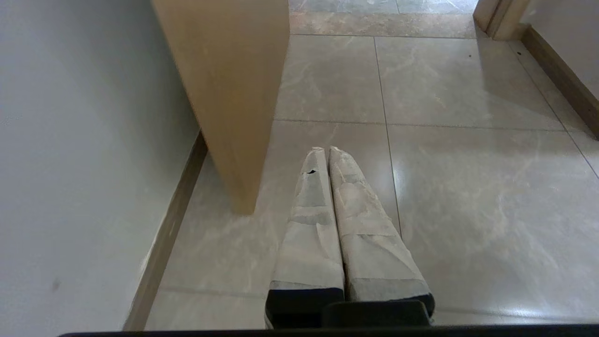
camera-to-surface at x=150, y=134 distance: 0.706 m.
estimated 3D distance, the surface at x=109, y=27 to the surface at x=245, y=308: 0.635 m.
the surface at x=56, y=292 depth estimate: 0.465 m.
